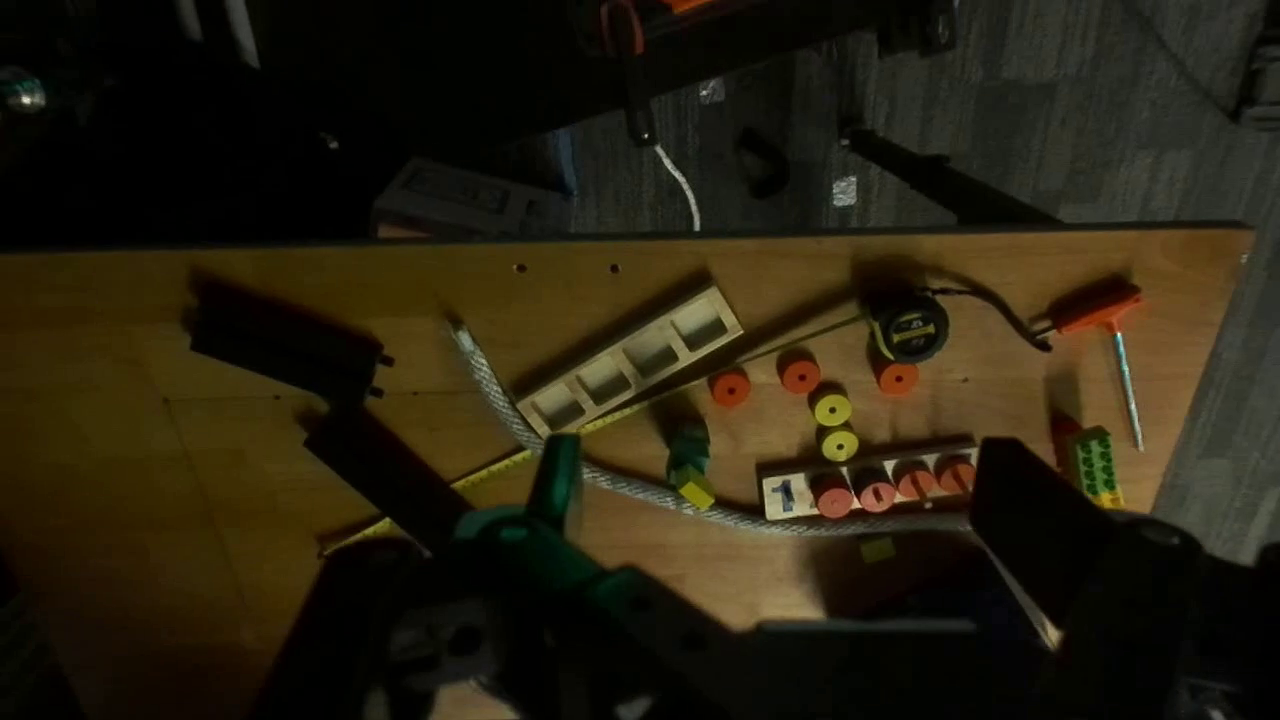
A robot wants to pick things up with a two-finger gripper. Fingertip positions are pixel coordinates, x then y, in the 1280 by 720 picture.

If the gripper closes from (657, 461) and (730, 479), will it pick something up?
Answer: Yes

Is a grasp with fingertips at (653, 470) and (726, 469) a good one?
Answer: Yes

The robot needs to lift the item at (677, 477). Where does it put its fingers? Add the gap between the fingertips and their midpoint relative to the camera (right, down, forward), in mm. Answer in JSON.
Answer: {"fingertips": [[656, 473], [721, 467]], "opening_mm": 60, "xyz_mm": [42, 99, 679]}

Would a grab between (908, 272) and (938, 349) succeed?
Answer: Yes

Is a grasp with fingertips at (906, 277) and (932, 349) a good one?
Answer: Yes

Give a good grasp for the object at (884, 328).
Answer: [[859, 336], [951, 310]]

